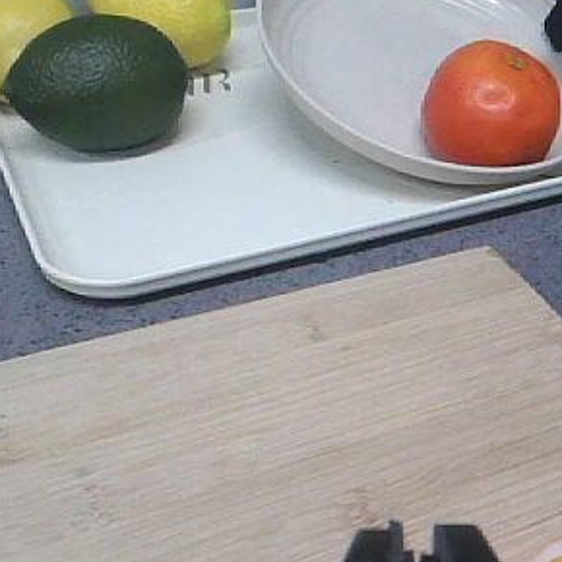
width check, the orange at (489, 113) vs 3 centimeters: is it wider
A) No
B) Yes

B

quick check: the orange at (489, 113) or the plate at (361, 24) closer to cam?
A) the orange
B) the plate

A

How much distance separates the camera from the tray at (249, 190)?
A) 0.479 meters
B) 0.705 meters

A

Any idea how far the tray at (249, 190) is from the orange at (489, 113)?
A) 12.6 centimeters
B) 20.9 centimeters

A

